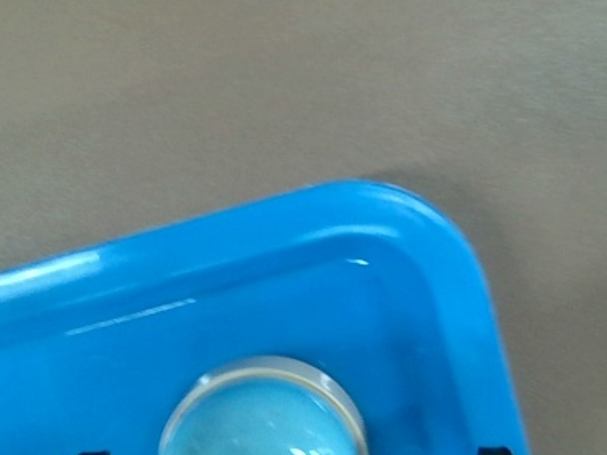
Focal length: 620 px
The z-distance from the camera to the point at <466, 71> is 189 mm.
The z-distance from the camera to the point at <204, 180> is 197 mm.
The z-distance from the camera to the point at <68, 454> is 205 mm.
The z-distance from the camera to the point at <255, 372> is 187 mm.
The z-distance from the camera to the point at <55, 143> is 200 mm.
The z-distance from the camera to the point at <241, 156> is 196 mm.
